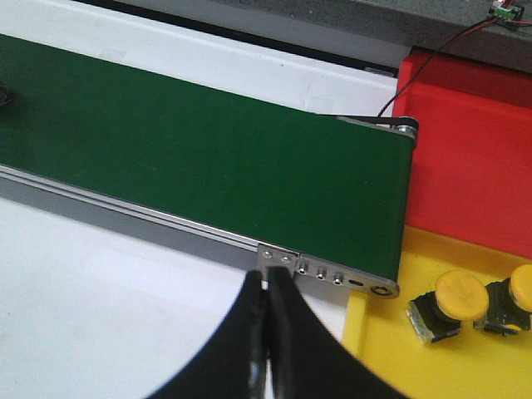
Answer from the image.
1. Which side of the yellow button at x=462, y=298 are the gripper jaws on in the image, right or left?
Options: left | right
left
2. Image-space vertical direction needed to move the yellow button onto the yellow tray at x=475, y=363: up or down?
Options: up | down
down
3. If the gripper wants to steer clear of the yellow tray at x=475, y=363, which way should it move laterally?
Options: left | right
left
